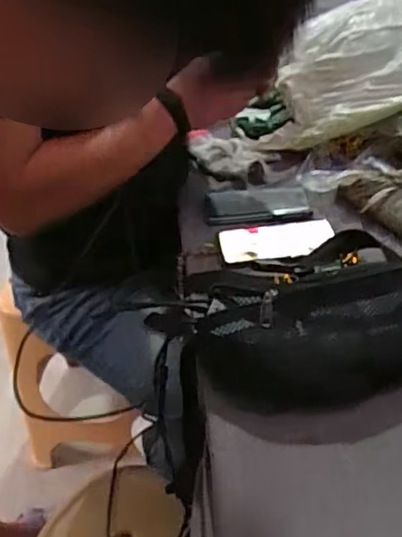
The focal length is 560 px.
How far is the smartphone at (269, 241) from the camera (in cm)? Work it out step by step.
Edge pixels: (220, 249), (334, 235)
True size across the view ≈ 15.7 cm
Size in the image = sqrt((334 - 220)^2 + (249 - 235)^2) = 115 px
Distance from the camera = focal length * true size / size in the image = 560 * 15.7 / 115 = 76.5 cm
